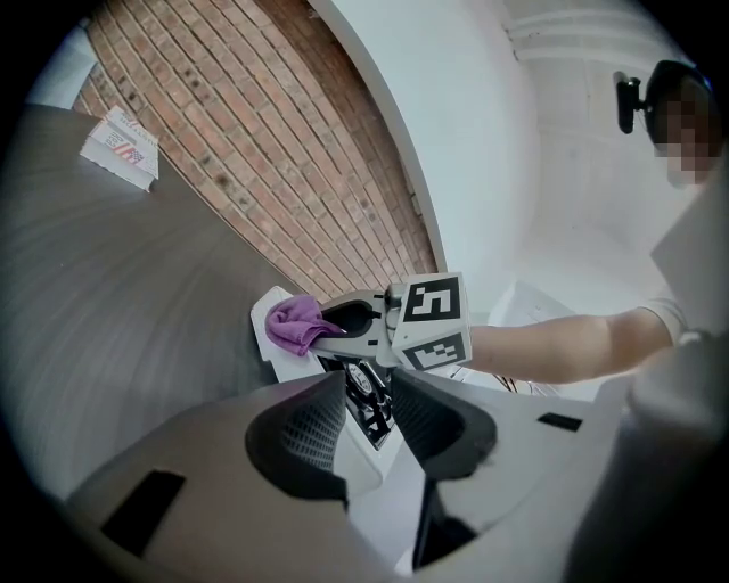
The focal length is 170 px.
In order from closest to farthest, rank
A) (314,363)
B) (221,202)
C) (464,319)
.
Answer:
(464,319) → (314,363) → (221,202)

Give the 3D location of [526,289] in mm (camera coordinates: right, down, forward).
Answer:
(1545, 17, 1322)

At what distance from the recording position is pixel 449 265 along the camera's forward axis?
97.1 cm

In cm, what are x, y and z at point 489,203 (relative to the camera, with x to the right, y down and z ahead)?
(77.1, -54.1, 89.5)

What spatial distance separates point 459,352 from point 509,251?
6.267 ft

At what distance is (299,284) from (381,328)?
61.1 cm

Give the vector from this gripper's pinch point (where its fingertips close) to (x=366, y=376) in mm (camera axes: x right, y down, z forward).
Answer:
(-11, 132, 227)

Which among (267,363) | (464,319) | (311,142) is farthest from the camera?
(311,142)

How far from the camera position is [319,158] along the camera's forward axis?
1.675ft

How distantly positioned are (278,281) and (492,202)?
1.29m

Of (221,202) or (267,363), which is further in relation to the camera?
(221,202)

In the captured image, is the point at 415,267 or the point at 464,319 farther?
the point at 415,267

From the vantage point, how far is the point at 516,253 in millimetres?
1492

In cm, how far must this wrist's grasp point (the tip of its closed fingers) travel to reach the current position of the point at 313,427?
5.7

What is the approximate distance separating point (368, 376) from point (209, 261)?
410 mm

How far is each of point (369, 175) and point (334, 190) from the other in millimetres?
163

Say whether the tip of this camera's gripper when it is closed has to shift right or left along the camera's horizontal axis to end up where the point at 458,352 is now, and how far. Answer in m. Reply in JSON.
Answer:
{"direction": "right", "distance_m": 0.075}

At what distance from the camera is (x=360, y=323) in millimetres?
239

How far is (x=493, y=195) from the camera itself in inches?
34.71

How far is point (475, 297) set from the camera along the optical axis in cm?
135.1

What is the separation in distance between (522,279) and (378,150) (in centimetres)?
164.3

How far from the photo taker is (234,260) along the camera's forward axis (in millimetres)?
372

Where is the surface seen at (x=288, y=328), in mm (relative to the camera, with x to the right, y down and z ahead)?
(-88, 45, 179)

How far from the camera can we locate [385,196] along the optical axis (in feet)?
2.33

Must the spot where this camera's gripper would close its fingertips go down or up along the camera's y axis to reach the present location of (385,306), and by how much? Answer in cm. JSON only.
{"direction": "up", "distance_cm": 3.1}

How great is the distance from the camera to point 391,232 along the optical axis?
2.703 ft

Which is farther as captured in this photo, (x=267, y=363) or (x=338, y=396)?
(x=267, y=363)
